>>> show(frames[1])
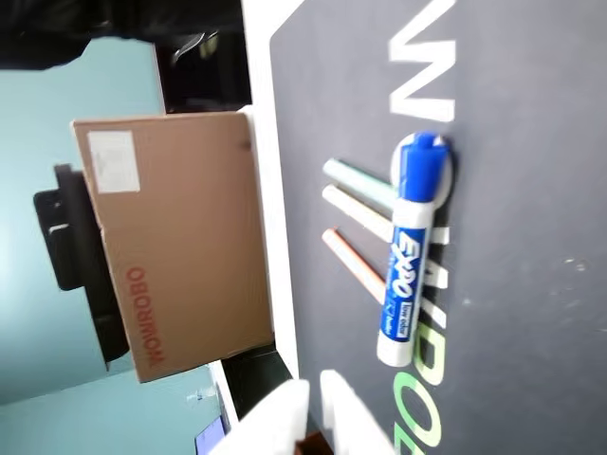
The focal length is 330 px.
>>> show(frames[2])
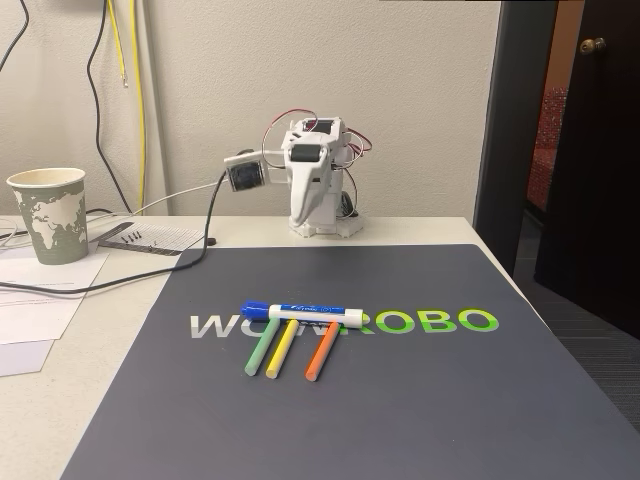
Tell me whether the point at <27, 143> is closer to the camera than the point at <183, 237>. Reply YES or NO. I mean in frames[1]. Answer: NO.
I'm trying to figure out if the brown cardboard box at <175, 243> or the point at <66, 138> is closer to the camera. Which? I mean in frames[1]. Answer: The brown cardboard box at <175, 243>.
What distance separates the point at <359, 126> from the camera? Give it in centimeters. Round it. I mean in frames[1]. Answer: Around 19 centimeters.
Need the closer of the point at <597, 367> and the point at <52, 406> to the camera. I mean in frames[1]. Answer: The point at <597, 367>.
